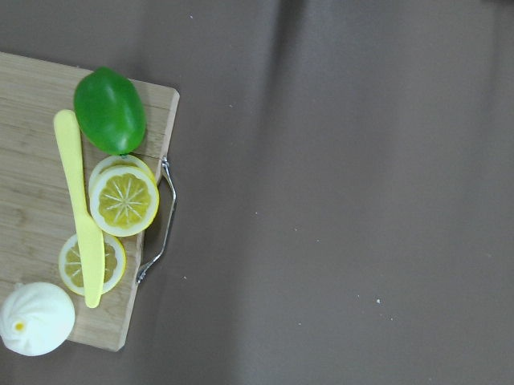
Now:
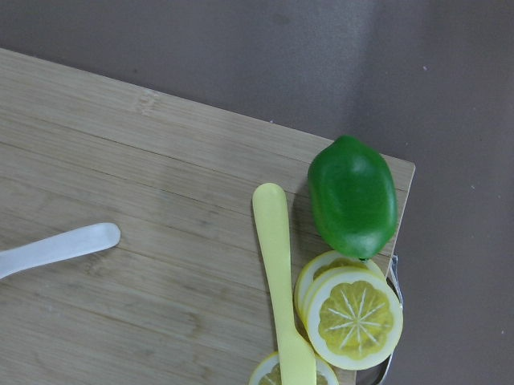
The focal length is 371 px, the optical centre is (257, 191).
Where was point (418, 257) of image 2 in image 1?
[191, 160]
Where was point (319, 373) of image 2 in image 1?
[107, 244]
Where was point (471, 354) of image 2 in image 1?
[232, 229]
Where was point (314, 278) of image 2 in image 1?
[98, 176]
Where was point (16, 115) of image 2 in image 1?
out of view
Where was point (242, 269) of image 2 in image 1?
[53, 175]
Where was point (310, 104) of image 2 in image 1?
[106, 50]
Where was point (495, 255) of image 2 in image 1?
[248, 155]
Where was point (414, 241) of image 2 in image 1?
[187, 149]
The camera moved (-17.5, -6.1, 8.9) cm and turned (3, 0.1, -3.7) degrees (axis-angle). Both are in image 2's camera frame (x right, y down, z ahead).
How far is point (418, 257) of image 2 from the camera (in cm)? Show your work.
Same point in image 1: (191, 160)
Lens distortion: small
Without the rotation = (191, 160) rotated by (-3, -0.1, 3.7) degrees = (192, 175)
Parallax in x = 192 − 418 = -226 px
Pixels from centre = 192 − 257 = -65 px
Depth = (focal length × move right − pixels from centre × move ahead) / parallax = (371 × (-17.5) − (-65) × 8.9) / (-226) = (-6492.5 − (-578.5)) / (-226) = -5914 / (-226) = 26.2 cm
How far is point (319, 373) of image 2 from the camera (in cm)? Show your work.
Same point in image 1: (107, 244)
Lens distortion: small
Without the rotation = (107, 244) rotated by (-3, -0.1, 3.7) degrees = (101, 254)
Parallax in x = 101 − 319 = -218 px
Pixels from centre = 101 − 257 = -156 px
Depth = (focal length × move right − pixels from centre × move ahead) / parallax = (371 × (-17.5) − (-156) × 8.9) / (-218) = (-6492.5 − (-1388.4)) / (-218) = -5104.1 / (-218) = 23.4 cm
